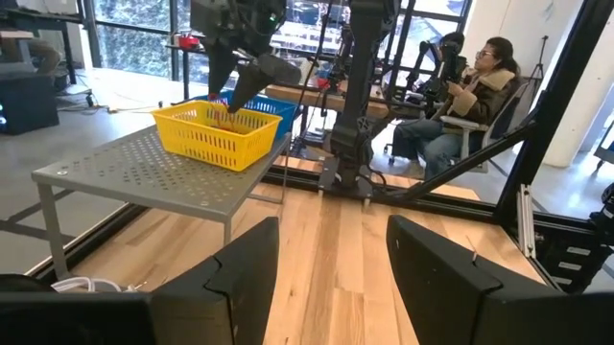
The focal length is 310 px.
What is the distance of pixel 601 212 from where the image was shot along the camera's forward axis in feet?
2.325

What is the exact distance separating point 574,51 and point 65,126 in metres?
4.001

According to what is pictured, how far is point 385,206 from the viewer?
28.02 inches

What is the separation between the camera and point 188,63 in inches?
159.76

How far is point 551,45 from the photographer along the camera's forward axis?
353.4 cm

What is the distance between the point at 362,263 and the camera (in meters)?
0.517

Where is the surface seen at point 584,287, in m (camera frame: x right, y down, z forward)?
(0.637, 0.260, 0.710)

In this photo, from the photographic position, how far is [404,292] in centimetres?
9.2

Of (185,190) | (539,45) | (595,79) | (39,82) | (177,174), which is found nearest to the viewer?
(185,190)

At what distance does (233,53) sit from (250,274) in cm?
42.6

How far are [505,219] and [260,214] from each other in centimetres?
54.0

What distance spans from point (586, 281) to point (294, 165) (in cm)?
73.9

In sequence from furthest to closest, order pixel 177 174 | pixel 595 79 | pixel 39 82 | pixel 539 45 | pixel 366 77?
pixel 539 45 → pixel 595 79 → pixel 39 82 → pixel 366 77 → pixel 177 174

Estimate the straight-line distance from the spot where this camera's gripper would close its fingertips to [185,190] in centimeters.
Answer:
28.4

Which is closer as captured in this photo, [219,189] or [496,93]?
[219,189]

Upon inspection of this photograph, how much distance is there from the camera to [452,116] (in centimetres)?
216.9

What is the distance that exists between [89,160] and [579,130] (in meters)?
4.582

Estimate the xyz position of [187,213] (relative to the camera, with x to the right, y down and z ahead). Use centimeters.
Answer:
(-12.8, 4.0, 32.6)

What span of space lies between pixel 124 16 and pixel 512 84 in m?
4.681

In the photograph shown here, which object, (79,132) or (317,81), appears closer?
(317,81)

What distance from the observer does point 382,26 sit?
563 millimetres

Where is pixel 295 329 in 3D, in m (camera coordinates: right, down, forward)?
(-0.017, 0.190, 0.383)

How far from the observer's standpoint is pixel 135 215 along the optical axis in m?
0.544

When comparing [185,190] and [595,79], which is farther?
[595,79]

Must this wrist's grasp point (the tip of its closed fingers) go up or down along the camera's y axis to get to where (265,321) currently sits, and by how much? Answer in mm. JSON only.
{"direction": "down", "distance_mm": 21}

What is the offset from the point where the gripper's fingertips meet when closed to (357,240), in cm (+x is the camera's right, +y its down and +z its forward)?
(8.0, 10.1, 46.7)

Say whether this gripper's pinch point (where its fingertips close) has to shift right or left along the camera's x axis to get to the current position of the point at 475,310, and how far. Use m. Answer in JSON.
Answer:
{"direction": "right", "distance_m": 0.023}
